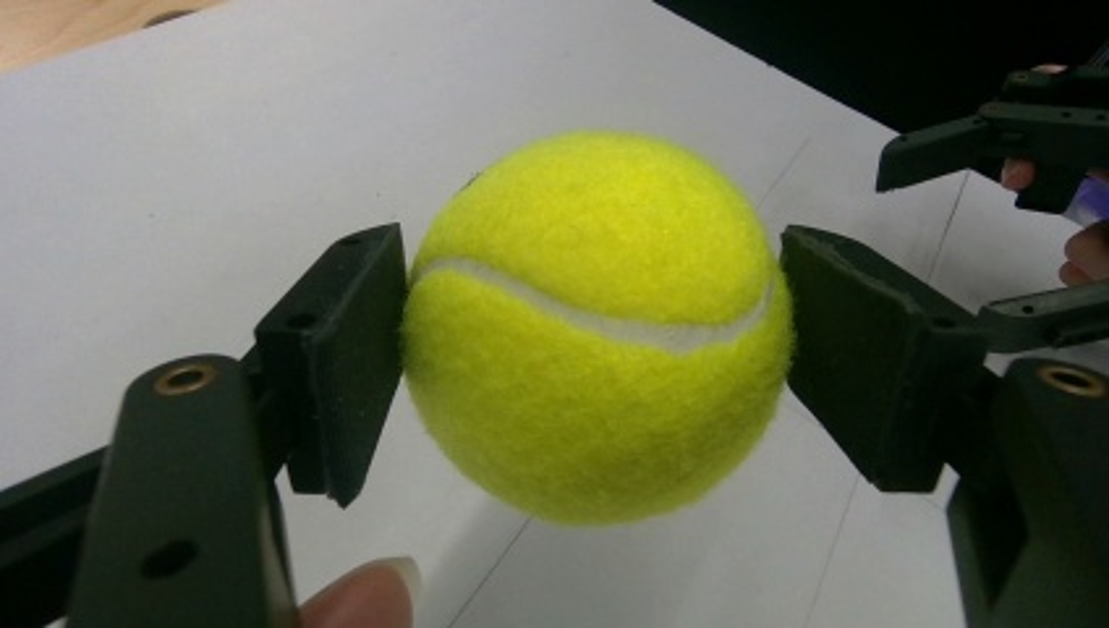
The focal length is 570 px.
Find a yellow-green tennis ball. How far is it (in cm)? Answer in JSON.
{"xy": [597, 331], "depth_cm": 6.5}
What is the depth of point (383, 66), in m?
0.308
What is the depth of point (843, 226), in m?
0.310
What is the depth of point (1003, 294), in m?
0.303
